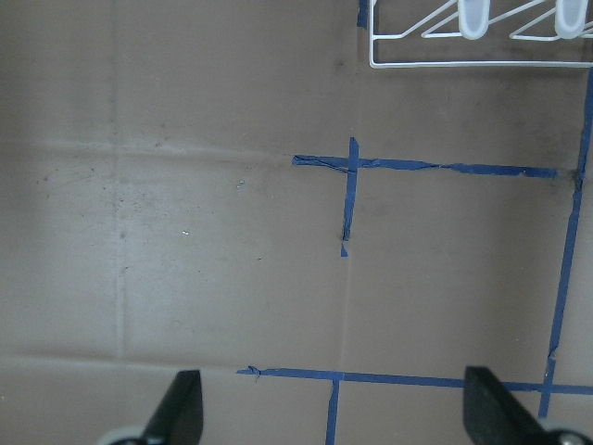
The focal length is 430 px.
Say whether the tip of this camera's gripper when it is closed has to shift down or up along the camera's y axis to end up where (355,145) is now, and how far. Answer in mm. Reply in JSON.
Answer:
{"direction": "up", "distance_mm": 139}

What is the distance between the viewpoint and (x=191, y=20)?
1.429ft

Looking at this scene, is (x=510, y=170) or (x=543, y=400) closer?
(x=510, y=170)

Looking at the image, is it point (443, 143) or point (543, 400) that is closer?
point (443, 143)

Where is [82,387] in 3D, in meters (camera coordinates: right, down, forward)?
(-0.250, 0.191, 0.499)

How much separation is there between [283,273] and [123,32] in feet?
0.980

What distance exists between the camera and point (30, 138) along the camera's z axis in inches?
17.99

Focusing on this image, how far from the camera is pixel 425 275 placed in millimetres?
471

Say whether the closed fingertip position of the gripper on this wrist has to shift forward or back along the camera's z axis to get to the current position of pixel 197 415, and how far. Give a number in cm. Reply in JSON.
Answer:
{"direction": "back", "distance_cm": 2.0}

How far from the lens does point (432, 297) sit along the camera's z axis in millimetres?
475

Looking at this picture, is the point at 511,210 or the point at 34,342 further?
the point at 34,342

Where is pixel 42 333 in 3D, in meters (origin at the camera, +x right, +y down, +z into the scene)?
(-0.292, 0.126, 0.490)

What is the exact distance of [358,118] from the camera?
44.7 centimetres

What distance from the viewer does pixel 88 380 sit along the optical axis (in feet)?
1.634

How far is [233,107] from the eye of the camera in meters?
0.448

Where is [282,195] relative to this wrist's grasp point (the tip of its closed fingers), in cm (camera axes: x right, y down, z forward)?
(-2.9, -8.7, 30.1)

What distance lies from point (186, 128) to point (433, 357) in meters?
0.369

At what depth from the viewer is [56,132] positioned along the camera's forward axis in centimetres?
45.5

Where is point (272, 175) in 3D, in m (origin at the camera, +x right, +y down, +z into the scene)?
(-0.027, -0.050, 0.458)

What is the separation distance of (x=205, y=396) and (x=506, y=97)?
463 millimetres

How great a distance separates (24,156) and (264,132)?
259mm

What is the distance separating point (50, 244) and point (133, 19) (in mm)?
256

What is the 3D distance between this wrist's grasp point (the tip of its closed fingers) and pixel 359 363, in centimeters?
34.9

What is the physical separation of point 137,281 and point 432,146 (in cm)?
35.0

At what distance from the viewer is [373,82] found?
44.1cm
